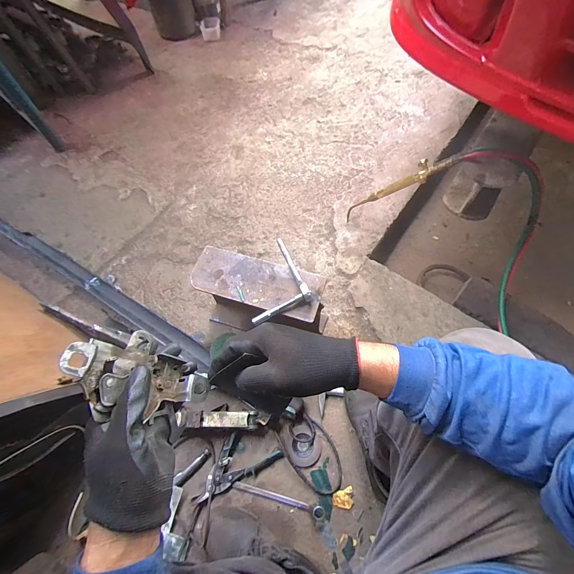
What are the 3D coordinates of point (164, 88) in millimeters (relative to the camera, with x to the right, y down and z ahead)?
(-639, -1036, 1513)

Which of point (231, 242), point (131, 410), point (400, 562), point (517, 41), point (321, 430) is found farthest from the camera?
point (231, 242)

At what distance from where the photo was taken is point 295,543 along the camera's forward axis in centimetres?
66.8

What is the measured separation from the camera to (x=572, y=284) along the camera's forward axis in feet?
3.50

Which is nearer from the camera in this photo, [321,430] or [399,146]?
[321,430]

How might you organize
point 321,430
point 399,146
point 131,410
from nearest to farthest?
point 131,410
point 321,430
point 399,146

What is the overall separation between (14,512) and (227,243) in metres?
0.86

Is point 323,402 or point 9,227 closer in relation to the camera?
point 323,402

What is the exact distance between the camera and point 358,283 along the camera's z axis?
0.96 m

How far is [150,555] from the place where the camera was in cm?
25.9

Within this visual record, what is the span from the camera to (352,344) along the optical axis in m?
0.31

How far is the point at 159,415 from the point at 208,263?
0.47 meters

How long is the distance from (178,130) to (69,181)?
20.43 inches

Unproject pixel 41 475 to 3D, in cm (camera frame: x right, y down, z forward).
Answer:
(-53.6, 41.2, 63.2)

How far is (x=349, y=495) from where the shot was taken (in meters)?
0.70

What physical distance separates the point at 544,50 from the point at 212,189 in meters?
1.01

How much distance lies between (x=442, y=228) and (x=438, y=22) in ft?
2.50

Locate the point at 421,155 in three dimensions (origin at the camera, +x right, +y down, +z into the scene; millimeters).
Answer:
(565, -555, 1221)

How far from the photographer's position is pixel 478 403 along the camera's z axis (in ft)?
0.89

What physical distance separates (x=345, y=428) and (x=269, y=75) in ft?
5.56

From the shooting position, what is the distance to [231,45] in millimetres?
1692

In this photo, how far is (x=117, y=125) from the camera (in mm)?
1397

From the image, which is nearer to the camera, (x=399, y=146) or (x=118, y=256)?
(x=118, y=256)
